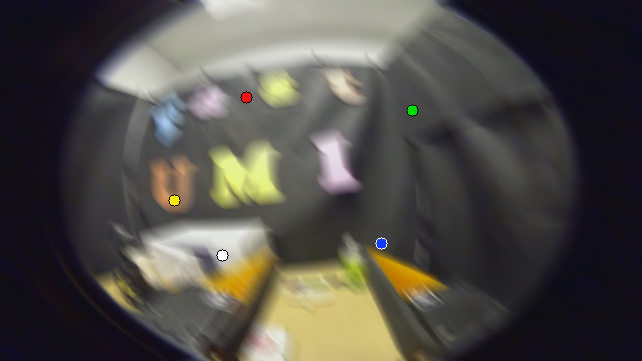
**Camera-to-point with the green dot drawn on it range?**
Estimated at 73.5 centimetres.

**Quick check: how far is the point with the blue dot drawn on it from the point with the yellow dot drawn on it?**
~113.3 centimetres

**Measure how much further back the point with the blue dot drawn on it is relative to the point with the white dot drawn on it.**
Just about 40.4 centimetres.

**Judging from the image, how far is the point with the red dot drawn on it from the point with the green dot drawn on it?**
About 94.2 centimetres.

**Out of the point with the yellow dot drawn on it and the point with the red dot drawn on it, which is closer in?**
The closer one is the point with the yellow dot drawn on it.

